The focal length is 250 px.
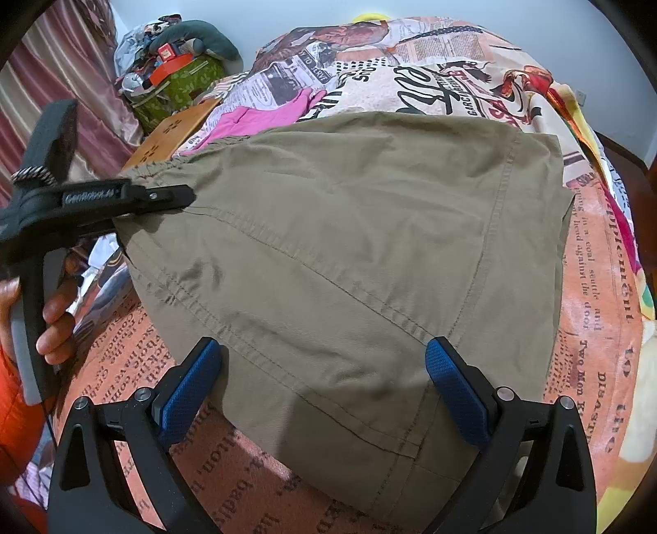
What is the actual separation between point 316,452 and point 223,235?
124mm

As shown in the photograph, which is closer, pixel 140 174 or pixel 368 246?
pixel 368 246

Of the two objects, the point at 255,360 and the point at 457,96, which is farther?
the point at 457,96

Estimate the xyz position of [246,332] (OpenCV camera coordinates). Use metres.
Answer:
(-0.034, 0.027, 0.109)

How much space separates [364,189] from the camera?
0.500 ft

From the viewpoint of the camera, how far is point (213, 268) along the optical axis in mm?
130

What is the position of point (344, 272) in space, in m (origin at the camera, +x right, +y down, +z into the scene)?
(0.011, 0.000, 0.122)

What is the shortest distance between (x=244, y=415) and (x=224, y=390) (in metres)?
0.01

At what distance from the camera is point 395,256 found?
12.3 centimetres

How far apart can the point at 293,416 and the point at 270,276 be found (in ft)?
0.22

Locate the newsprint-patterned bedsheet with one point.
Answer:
[596, 329]

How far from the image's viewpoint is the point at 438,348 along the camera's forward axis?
8.8 cm

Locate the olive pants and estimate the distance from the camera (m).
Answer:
(349, 247), 0.129 m

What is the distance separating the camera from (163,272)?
131mm

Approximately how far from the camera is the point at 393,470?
0.07 metres

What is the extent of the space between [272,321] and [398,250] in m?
0.07

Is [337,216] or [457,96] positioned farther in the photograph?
[457,96]

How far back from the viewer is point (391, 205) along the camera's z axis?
142 mm

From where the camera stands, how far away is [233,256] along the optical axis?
13.3 cm
